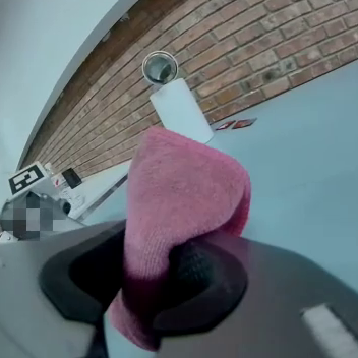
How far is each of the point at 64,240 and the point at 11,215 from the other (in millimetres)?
162

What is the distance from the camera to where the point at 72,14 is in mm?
369

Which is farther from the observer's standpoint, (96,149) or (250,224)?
(96,149)

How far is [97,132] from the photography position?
2.953ft

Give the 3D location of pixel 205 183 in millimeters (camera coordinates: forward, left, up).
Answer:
(92, -15, -3)

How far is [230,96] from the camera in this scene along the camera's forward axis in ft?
1.887

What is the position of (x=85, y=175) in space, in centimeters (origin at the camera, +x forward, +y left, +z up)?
(120.9, 81.0, 0.4)

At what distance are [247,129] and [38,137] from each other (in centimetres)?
198.5

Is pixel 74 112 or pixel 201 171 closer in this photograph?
pixel 201 171

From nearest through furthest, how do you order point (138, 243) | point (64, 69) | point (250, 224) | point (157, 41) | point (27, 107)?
1. point (138, 243)
2. point (250, 224)
3. point (157, 41)
4. point (64, 69)
5. point (27, 107)

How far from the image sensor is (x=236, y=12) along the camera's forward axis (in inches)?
14.69

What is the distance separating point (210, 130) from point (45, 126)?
1.567 m

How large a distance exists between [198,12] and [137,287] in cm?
79.1

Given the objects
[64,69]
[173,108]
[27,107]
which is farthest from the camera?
[27,107]

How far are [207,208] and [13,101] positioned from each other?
2048 millimetres

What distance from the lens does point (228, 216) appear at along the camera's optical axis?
91mm

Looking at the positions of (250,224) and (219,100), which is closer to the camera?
(250,224)

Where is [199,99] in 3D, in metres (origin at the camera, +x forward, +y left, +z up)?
(0.615, -0.101, 0.340)

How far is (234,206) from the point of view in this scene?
0.094 meters

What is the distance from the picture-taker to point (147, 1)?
39.6 centimetres

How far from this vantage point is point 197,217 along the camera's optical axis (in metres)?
0.083

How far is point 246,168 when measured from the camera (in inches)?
10.16

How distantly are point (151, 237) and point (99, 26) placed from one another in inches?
33.20
